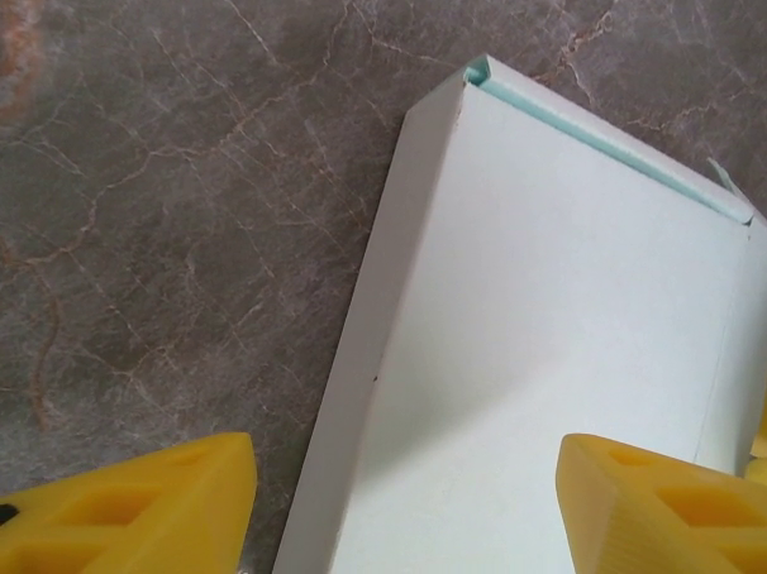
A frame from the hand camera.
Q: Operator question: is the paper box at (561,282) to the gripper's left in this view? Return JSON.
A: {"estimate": false}
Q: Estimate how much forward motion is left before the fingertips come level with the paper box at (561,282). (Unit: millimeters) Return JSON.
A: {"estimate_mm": 39}
